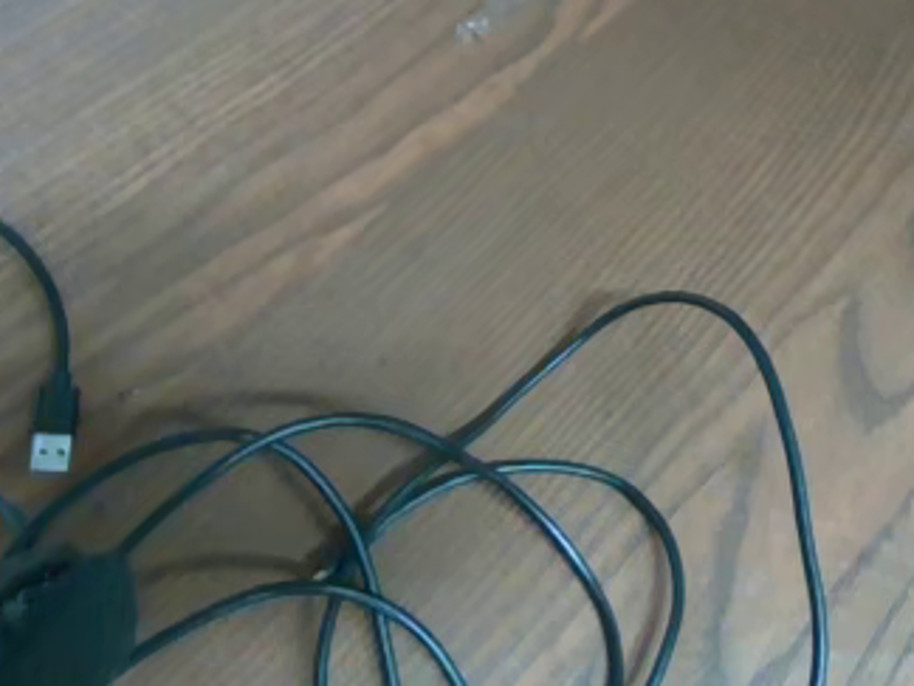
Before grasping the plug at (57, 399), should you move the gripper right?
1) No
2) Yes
1
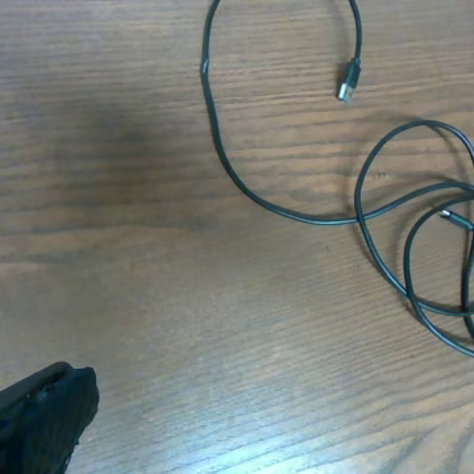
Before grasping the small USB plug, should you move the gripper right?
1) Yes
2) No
1
